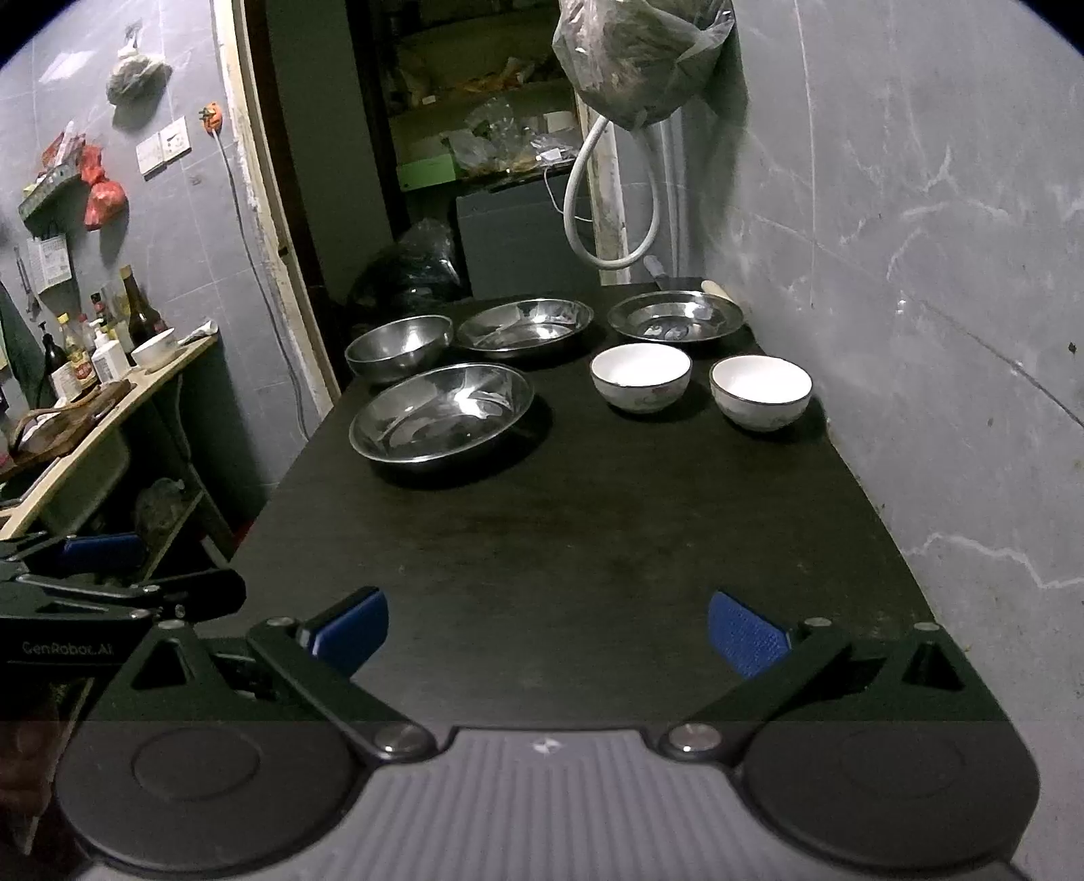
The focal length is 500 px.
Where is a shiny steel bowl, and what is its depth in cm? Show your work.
Location: (442, 414)
Edge pixels: (352, 445), (531, 386)
Size in pixels = √((531 - 352)² + (445 - 386)²) = 188 px
True size ≈ 16.2 cm
Distance from the camera = focal length · true size / size in pixels = 500 · 16.2 / 188 = 43.1 cm
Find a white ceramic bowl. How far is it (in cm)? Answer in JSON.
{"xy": [641, 365], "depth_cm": 45.5}
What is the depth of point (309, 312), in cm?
108.0
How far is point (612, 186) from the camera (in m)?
0.887
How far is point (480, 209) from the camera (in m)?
1.254
